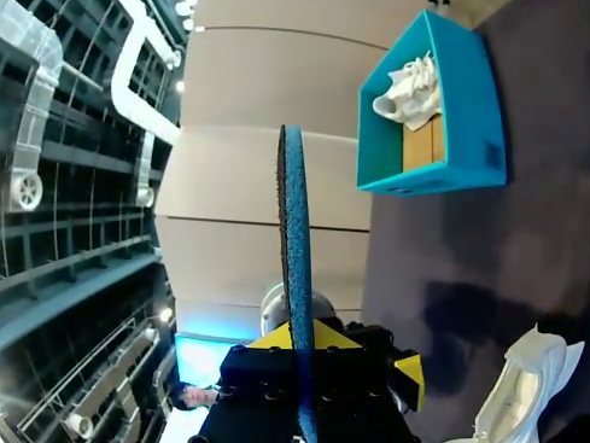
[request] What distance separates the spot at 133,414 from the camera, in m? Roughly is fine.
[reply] 3.54 metres or so.
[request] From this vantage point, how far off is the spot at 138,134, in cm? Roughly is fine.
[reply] Depth: 471 centimetres.
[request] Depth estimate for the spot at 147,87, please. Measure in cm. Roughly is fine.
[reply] Depth: 442 centimetres.
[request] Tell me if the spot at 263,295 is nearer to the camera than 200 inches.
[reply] Yes.
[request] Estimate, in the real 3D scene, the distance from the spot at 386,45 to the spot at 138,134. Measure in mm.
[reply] It's about 5346 millimetres.
